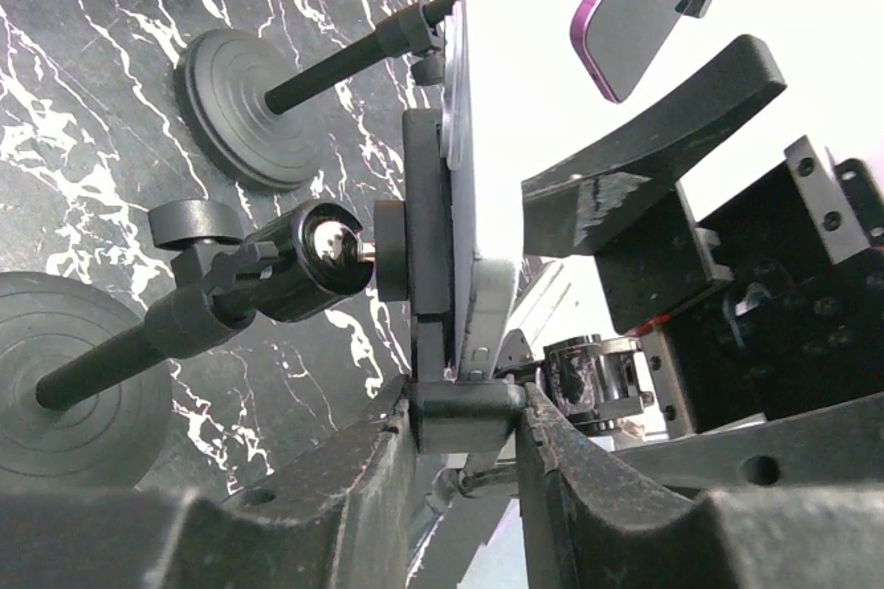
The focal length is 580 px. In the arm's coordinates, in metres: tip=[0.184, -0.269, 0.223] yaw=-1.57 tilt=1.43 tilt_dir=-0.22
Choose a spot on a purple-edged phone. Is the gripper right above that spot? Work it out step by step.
Purple-edged phone: at (619, 27)
Where the gripper would land: (85, 469)
Gap right in the picture ≈ 0.065 m
Gap up in the picture ≈ 0.182 m
Picture right, in the arm's axes = (cos(yaw), sin(yaw)) = (cos(-1.57), sin(-1.57)) = (0.001, -1.000)
Picture up, in the arm's axes = (-sin(yaw), cos(yaw)) = (1.000, 0.001)
Move = gap right × picture right + gap up × picture up = 0.065 × (0.001, -1.000) + 0.182 × (1.000, 0.001) = (0.182, -0.065) m
Goal = tip + move = (0.184, -0.269) + (0.182, -0.065) = (0.366, -0.334) m
Length of the move = √(0.182² + (-0.065)²) = 0.193 m
Lined up (within 0.02 m)? 0.193 ≥ 0.02, so no
